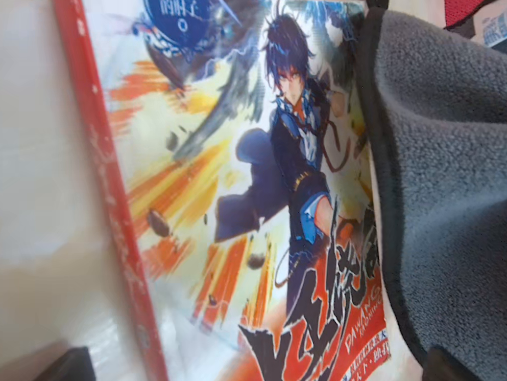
Should the gripper be moved down or up in the picture so that it moves toward the book? Answer in JSON.
=> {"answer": "up"}
From the book, is the gripper toward the left or right edge of the image? Answer in JSON.
=> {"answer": "right"}
